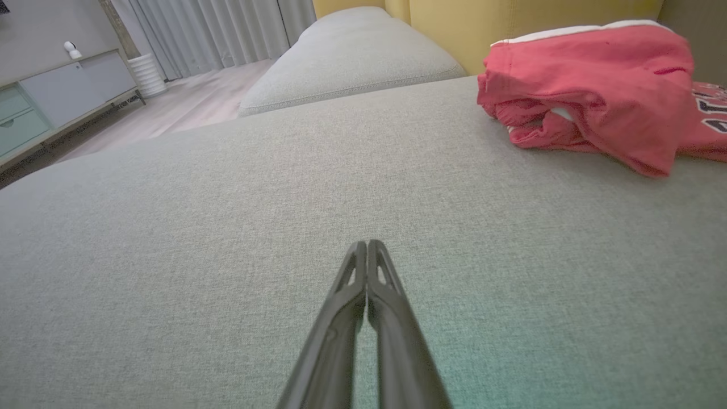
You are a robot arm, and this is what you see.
The 3D distance between the red garment at <590, 84> and the point at <208, 101> comes to 271 centimetres.
In terms of distance to the camera, between the point at <191, 182> and the red garment at <590, 84> the larger belongs to the point at <191, 182>.
The point at <121, 79> and the point at <570, 210> sit about 355 centimetres from each other.
The distance from the camera to the point at <121, 79> is 247 centimetres.
From the lens, the point at <570, 210> is about 18 centimetres away.
The distance between the camera and the point at <409, 255> comes out to 17 centimetres.
Ranking the point at <399, 93> and the point at <208, 101> by depth, the farther comes out as the point at <208, 101>.
Seen from the camera, the point at <141, 114> lies at a depth of 241 centimetres.
